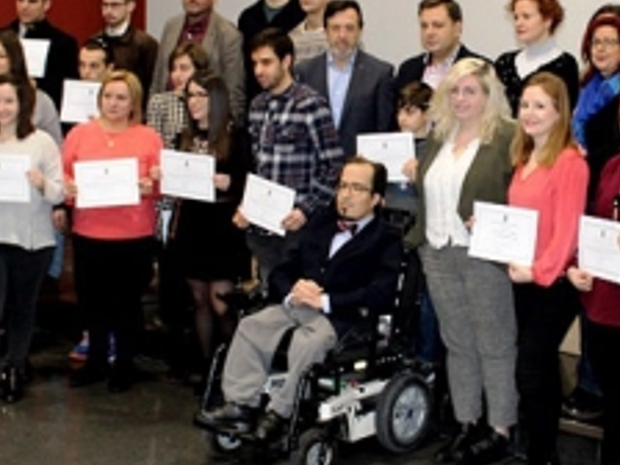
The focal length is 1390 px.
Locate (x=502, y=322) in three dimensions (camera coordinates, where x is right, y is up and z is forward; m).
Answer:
(0.73, -0.34, 5.25)

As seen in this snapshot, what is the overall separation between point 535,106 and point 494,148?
0.34 meters

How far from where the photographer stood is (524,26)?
5.71 meters

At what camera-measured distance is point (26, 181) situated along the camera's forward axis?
20.3ft

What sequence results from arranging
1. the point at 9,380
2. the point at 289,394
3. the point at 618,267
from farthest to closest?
the point at 9,380 → the point at 289,394 → the point at 618,267

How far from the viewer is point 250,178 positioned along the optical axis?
5834 millimetres

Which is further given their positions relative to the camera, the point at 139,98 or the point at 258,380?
the point at 139,98

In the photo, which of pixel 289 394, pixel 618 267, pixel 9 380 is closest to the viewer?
pixel 618 267

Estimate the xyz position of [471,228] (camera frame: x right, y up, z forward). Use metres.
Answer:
(0.59, 0.01, 5.04)

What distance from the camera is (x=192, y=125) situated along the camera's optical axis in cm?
628

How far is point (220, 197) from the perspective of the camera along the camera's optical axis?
20.3 feet

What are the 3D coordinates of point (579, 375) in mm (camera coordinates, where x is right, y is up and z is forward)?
(1141, -604, 5830)

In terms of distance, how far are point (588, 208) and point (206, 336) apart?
214 centimetres

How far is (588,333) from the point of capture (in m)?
4.93

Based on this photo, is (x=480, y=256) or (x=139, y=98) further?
(x=139, y=98)

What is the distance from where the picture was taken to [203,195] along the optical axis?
20.0ft

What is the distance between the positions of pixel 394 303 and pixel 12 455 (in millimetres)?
1651

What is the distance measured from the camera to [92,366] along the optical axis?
22.1 feet

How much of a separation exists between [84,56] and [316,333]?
2.57 meters

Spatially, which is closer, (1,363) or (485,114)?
(485,114)

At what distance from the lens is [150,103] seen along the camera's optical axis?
6.75 metres

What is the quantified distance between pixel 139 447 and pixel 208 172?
1.19 m

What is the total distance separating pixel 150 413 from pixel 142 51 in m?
2.21
